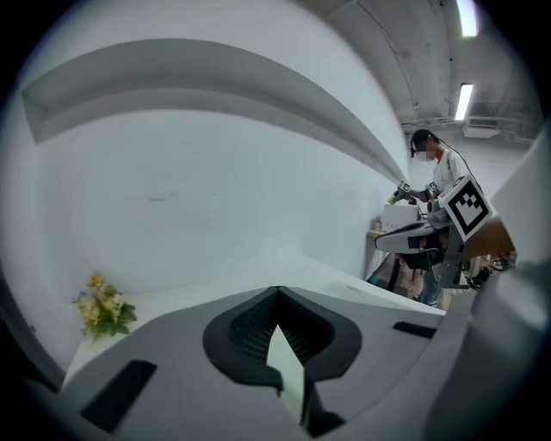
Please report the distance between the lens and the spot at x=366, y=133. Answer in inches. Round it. 28
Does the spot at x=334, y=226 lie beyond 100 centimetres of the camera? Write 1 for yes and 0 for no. 0
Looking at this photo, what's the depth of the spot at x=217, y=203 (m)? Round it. 0.40
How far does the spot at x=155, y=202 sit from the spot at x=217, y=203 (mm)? 191
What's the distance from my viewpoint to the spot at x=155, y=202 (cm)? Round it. 30
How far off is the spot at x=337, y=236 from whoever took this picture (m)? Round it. 0.80
